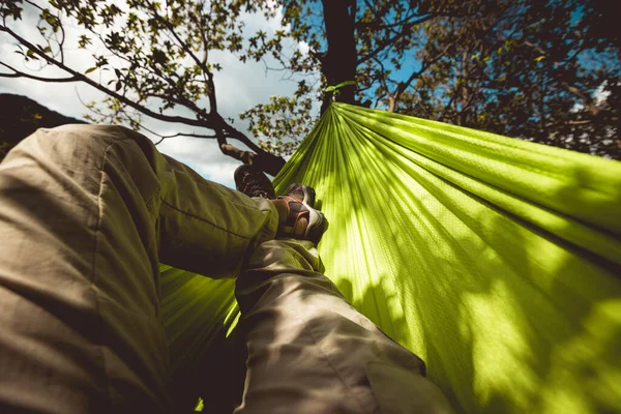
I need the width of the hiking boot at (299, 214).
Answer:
about 11.5 cm
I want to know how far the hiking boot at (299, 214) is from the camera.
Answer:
about 81.6 cm
